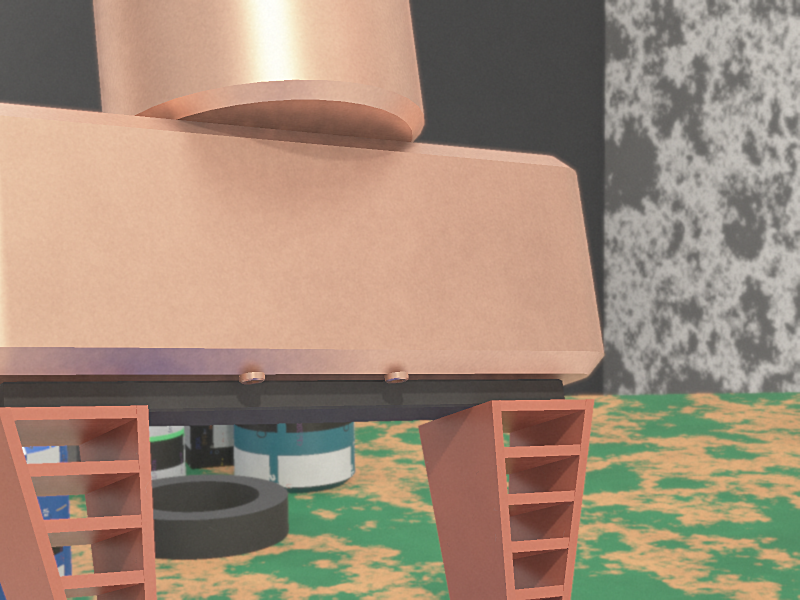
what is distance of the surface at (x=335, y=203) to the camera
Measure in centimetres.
Looks like 32.7 cm.

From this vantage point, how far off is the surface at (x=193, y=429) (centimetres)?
It's about 114.9 cm away.

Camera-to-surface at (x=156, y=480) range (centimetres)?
Around 102.3 cm.

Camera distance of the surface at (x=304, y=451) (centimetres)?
Approximately 107.2 cm.

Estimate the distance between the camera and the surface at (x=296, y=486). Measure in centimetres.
I'd say 107.4 cm.

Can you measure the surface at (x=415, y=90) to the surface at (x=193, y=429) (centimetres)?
They're about 84.0 cm apart.

